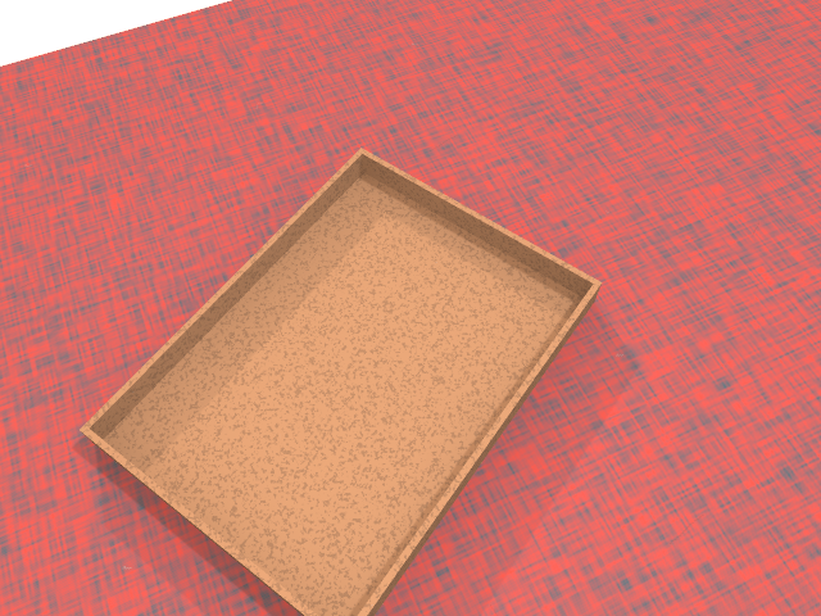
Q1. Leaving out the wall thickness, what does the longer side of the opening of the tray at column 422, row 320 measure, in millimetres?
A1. ~161 millimeters.

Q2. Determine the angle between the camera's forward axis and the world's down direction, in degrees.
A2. ~30°.

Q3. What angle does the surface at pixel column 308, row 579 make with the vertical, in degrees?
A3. ~90°.

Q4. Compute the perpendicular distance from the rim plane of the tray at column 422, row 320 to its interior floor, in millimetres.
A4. ~13 millimeters.

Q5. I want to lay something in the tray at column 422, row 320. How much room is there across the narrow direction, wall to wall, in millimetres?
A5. ~118 millimeters.

